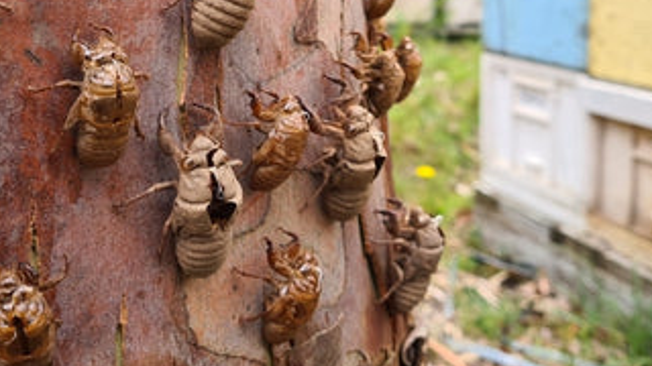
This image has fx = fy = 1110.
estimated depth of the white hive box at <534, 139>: 1.7 m
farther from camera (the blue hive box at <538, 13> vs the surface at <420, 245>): the blue hive box at <538, 13>
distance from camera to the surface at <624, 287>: 1.6 m
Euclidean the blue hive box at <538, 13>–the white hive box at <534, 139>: 0.2 m
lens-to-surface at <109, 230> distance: 0.8 m
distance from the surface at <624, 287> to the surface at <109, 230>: 1.0 m
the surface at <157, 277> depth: 0.8 m
